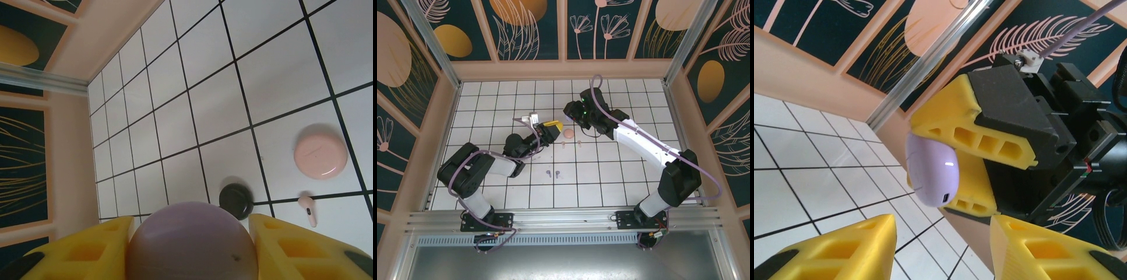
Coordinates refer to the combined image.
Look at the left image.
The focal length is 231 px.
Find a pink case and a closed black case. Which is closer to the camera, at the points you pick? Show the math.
Pink case: pixel (320, 154), depth ≈ 23.2 cm
Closed black case: pixel (235, 201), depth ≈ 30.4 cm
Comparison: 23.2 < 30.4
Answer: pink case
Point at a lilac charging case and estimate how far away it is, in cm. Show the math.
Pixel: (192, 242)
Opposite edges: (132, 240), (251, 240)
Apparent size = 251 − 132 = 119 px
Physical size ≈ 4.2 cm
Distance from the camera = focal length × physical size / apparent size = 231 × 4.2 / 119 = 8.2 cm
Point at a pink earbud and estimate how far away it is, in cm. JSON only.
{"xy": [307, 208], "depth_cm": 24.7}
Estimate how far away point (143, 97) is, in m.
0.49
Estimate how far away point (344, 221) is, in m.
0.23
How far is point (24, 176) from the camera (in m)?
0.60
